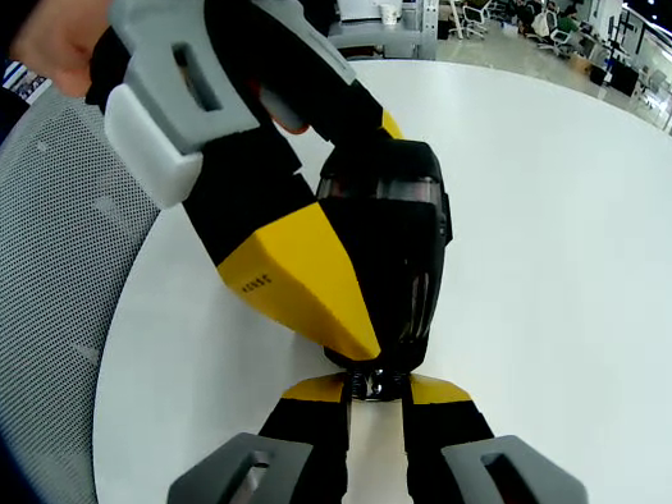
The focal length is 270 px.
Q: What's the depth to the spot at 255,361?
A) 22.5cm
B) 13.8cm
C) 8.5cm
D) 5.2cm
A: B)
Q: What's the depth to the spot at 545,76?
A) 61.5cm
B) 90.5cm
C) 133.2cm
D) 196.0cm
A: D)
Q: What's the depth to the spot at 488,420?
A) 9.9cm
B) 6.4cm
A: A)
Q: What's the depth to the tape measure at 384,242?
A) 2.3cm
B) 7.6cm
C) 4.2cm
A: B)
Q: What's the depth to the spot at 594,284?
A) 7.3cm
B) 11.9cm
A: B)
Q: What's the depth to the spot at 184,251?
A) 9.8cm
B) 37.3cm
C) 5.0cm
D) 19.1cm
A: D)
